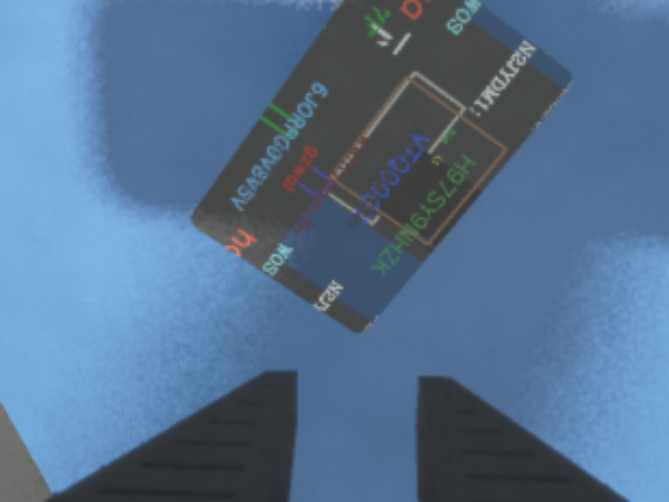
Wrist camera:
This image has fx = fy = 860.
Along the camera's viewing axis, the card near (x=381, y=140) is 20.5 cm out.
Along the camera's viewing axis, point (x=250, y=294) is 22.6 cm out.
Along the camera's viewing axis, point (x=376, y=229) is 21.4 cm out.
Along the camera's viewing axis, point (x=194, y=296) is 22.8 cm out.
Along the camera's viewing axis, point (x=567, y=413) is 23.3 cm out.
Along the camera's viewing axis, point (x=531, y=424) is 23.5 cm out.
